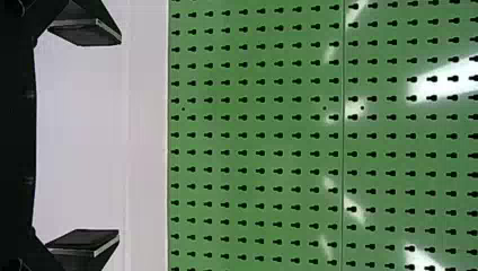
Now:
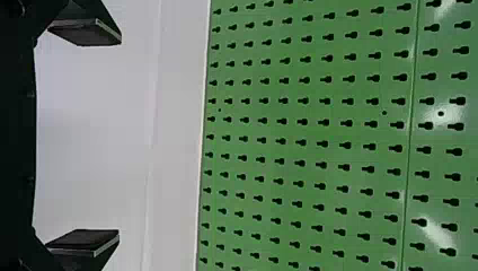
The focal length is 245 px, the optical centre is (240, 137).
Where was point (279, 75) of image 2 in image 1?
[237, 76]
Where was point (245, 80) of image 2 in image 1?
[206, 81]
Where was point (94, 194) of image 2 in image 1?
[81, 195]
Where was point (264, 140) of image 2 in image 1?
[227, 135]
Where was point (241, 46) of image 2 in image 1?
[202, 50]
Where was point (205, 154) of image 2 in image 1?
[171, 151]
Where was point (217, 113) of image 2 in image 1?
[180, 112]
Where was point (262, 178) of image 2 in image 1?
[227, 170]
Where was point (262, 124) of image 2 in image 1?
[225, 121]
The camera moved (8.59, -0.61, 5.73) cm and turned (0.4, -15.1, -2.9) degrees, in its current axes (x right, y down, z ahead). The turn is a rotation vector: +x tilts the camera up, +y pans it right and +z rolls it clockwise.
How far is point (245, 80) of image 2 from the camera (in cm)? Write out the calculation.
In image 1: (206, 81)
Lens distortion: small
Corrected for the turn = (206, 81) rotated by (-0.4, 15.1, 2.9) degrees = (274, 83)
Parallax in x = 274 - 245 = 29 px
Pixels from centre = 274 - 240 = 34 px
Depth = (focal length * move right - pixels from centre * move ahead) / parallax = (245 * 8.59 - 34 * 5.73) / 29 = (2104.55 - 194.82) / 29 = 1909.73 / 29 = 65.9 cm
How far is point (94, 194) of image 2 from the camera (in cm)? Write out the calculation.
In image 1: (81, 195)
Lens distortion: small
Corrected for the turn = (81, 195) rotated by (-0.4, 15.1, 2.9) degrees = (158, 184)
Parallax in x = 158 - 94 = 64 px
Pixels from centre = 158 - 240 = -82 px
Depth = (focal length * move right - pixels from centre * move ahead) / parallax = (245 * 8.59 - (-82) * 5.73) / 64 = (2104.55 - (-469.86)) / 64 = 2574.41 / 64 = 40.2 cm
